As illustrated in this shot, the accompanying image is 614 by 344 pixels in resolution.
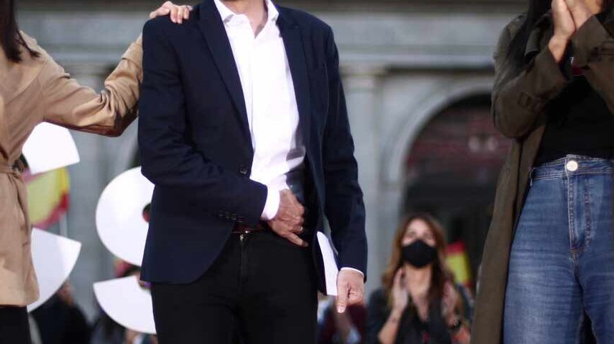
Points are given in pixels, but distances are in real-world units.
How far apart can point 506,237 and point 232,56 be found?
41.4 inches

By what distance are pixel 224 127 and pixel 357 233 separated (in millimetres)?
569

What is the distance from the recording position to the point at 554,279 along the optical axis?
4.13 meters

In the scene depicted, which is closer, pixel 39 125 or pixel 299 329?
pixel 299 329

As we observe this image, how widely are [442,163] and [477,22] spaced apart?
2266 mm

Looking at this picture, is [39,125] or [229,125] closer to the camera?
[229,125]

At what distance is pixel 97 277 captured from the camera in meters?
19.0

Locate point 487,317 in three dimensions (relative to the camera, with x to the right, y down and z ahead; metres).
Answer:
(0.58, 0.46, 4.23)

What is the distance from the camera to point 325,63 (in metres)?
4.44

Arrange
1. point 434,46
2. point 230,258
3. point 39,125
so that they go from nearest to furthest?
point 230,258, point 39,125, point 434,46

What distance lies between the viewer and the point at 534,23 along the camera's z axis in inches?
175

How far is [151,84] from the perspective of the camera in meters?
4.21

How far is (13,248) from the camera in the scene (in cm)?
419

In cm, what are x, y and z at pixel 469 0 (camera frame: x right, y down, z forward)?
(249, -264, 2028)

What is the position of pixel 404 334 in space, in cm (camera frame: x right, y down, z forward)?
(59, 98, 797)

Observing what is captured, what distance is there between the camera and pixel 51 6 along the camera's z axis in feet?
64.9

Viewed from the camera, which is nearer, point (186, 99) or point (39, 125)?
point (186, 99)

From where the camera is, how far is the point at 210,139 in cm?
417

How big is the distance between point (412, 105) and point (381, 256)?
2.47 metres

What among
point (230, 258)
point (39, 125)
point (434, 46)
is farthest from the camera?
point (434, 46)

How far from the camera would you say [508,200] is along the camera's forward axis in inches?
168

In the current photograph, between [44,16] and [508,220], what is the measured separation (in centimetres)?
1639

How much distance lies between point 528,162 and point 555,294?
44cm
